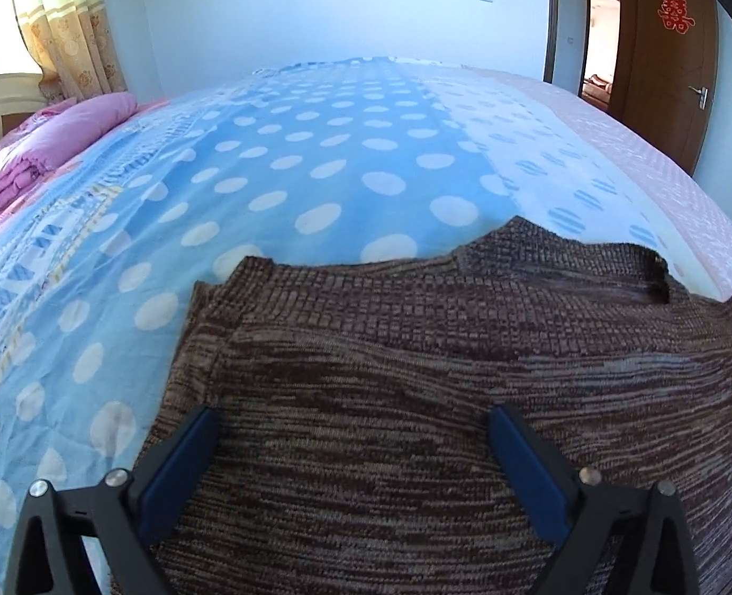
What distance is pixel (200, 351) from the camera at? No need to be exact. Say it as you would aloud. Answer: one hundred seventeen millimetres
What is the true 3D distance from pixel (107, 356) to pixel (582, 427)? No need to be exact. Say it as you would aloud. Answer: two hundred twenty-six millimetres
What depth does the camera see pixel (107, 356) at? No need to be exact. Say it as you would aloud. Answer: one hundred thirty-three millimetres
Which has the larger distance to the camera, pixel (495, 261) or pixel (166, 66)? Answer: pixel (166, 66)
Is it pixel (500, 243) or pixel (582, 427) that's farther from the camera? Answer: pixel (500, 243)
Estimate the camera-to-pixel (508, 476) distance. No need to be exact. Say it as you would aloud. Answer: seventy-nine millimetres
